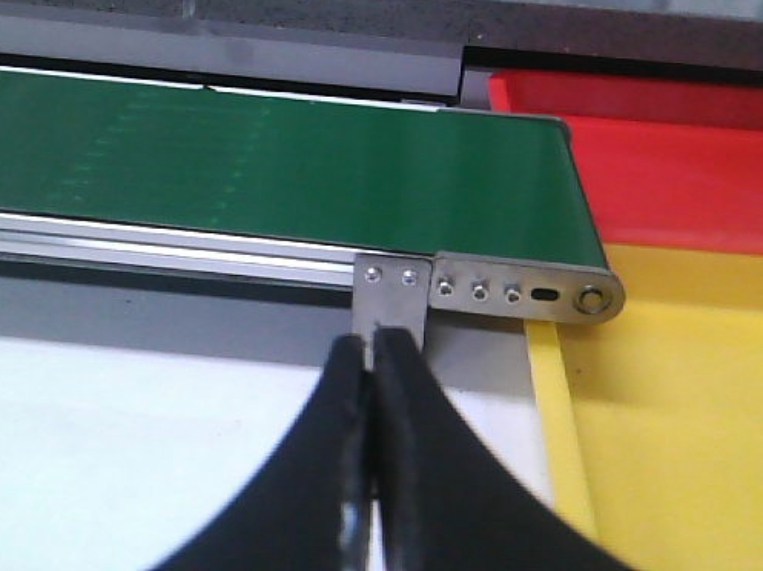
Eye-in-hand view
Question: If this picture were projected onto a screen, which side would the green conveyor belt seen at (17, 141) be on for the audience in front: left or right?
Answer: left

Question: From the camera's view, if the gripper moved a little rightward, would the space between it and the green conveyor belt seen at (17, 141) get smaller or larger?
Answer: larger

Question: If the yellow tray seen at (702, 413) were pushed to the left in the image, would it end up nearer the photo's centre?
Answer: yes

